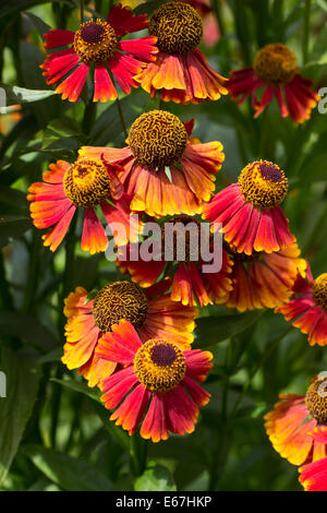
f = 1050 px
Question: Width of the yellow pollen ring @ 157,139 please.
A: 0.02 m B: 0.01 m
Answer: A

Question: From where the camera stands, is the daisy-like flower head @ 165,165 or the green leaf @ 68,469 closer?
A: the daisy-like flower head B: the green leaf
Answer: A

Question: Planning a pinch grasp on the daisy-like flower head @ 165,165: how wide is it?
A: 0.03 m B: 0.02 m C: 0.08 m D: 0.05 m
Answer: D

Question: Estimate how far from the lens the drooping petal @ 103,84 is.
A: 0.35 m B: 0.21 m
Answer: A

